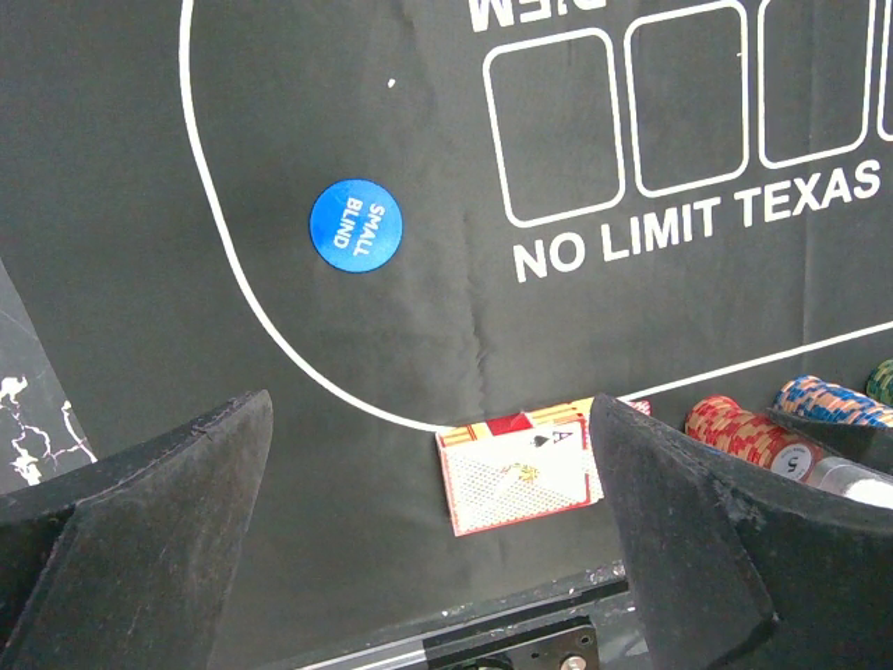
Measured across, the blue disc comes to 5cm.
